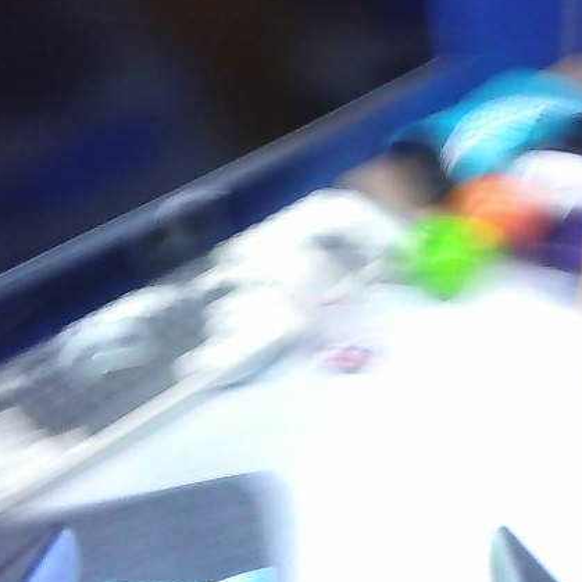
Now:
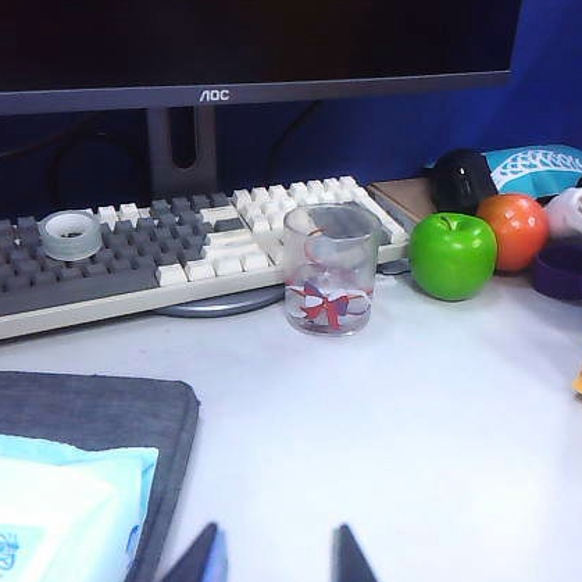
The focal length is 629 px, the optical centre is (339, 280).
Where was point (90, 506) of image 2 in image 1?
out of view
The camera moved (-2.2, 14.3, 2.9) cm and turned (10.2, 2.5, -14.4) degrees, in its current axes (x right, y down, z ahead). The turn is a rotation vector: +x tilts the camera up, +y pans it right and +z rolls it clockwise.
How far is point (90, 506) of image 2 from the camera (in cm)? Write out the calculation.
In image 1: out of view, so can't triangulate
Depth by eye ≈ 27.2 cm
